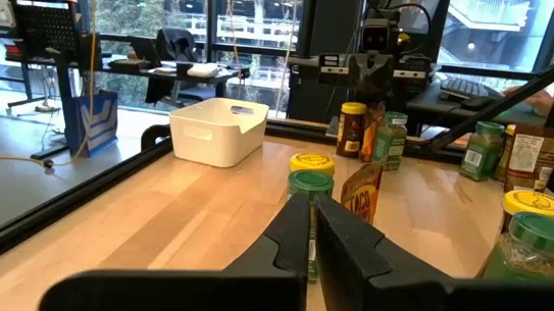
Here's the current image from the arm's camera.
Need to know the nearer one: pixel (76, 180) or pixel (549, 150).

pixel (549, 150)

How far does the camera sit from pixel (372, 90)? Answer in cm. Number only.

52.9

Is pixel (173, 116) located more distant from the camera compared to pixel (550, 11)? Return a boolean.

False

camera to pixel (135, 118) distance pls
Answer in cm. Number only.

334.3

